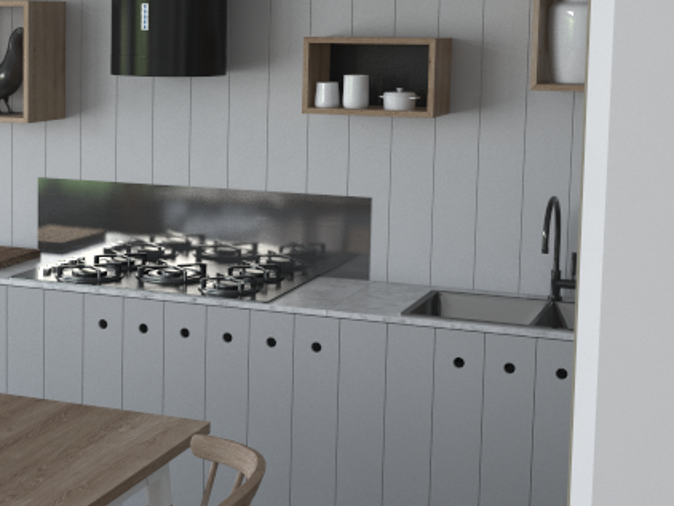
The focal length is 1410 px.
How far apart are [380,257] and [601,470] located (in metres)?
3.88

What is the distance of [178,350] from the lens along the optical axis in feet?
15.6

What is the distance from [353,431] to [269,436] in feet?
0.95

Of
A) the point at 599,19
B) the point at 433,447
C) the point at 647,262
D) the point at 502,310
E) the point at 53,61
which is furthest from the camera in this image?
the point at 53,61

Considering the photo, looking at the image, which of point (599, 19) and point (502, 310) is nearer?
point (599, 19)

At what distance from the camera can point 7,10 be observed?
5.38 metres

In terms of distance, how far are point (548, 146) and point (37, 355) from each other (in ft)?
6.21

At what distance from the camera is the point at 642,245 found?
3.86ft

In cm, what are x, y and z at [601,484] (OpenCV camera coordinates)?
(21, 19, 122)

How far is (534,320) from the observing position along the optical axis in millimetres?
4518

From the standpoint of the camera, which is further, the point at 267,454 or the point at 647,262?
the point at 267,454

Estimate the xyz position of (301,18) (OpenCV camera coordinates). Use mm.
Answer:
(-130, -839, 5042)

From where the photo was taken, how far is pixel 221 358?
470 cm

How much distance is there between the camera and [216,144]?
17.1ft

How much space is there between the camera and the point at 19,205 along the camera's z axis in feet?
18.0

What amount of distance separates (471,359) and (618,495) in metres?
3.25

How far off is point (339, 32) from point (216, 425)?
1.44 metres

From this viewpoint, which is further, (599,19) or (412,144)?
(412,144)

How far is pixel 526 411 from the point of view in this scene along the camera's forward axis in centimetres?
443

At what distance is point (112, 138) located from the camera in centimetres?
533

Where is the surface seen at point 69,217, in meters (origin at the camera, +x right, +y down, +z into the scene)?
(-1.04, -0.13, 5.43)

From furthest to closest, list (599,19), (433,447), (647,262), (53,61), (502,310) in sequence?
(53,61)
(502,310)
(433,447)
(599,19)
(647,262)

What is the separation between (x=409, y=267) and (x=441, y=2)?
929mm
